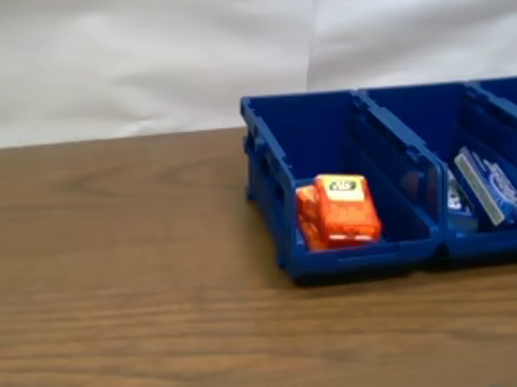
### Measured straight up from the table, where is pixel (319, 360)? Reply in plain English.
It's 0 mm up.

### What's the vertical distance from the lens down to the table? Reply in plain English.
It's 253 mm up.

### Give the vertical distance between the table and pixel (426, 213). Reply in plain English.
Its height is 47 mm.

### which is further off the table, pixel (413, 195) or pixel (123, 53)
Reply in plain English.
It's pixel (123, 53).

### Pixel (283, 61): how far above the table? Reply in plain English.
Its height is 71 mm.

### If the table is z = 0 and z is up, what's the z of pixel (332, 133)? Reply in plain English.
It's 48 mm up.

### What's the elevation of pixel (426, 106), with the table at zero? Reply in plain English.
Its height is 61 mm.

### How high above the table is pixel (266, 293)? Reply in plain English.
It's 0 mm up.

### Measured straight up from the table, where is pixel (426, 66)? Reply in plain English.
Its height is 54 mm.

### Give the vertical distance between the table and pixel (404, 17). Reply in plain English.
It's 108 mm up.

